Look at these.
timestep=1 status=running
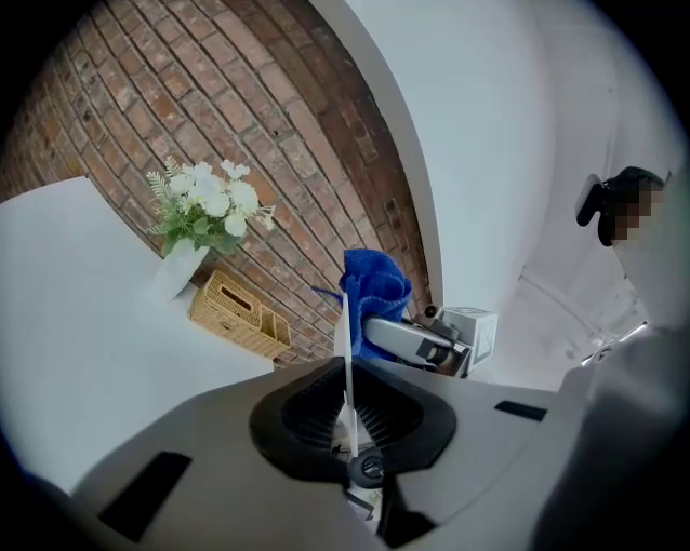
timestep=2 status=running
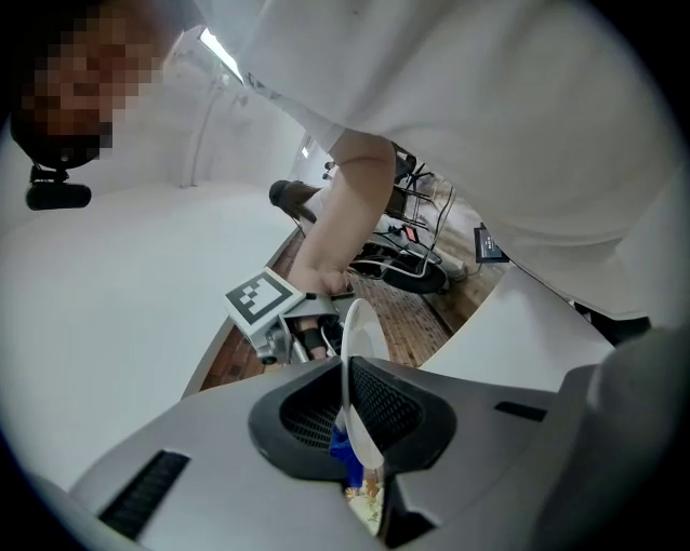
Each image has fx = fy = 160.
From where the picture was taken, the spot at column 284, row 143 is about 271.1 cm away.
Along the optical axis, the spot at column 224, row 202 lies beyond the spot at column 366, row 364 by 111.9 cm.
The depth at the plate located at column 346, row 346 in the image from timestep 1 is 10.6 cm.
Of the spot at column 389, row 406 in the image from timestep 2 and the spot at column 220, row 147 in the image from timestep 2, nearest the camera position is the spot at column 389, row 406 in the image from timestep 2.
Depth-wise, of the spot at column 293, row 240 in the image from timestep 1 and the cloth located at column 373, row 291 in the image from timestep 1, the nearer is the cloth located at column 373, row 291 in the image from timestep 1.
